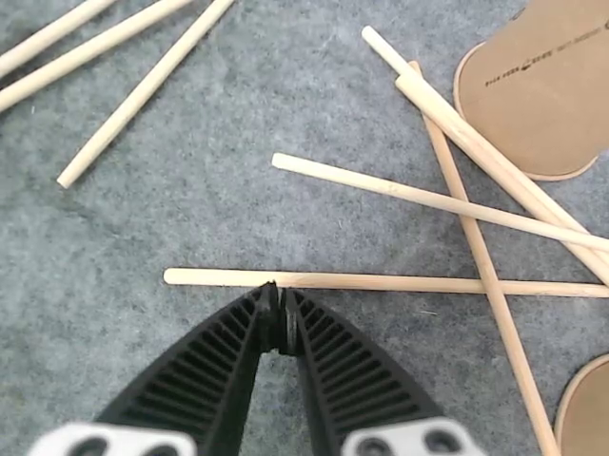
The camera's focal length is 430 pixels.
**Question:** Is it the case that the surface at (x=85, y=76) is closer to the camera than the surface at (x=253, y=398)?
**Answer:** No

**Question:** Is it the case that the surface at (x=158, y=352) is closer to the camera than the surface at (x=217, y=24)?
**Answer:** Yes

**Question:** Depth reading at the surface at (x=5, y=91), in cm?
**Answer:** Roughly 15.8 centimeters

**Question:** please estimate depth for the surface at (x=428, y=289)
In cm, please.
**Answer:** Roughly 16.7 centimeters

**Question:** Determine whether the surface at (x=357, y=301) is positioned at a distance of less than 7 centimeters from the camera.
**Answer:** No

